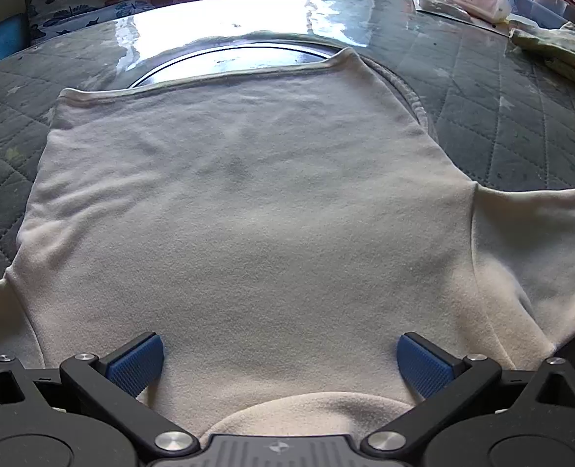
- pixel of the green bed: Not in frame
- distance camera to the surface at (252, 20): 41.2 cm
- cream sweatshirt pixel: (249, 218)
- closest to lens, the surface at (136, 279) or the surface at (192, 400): The surface at (192, 400)
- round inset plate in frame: Yes
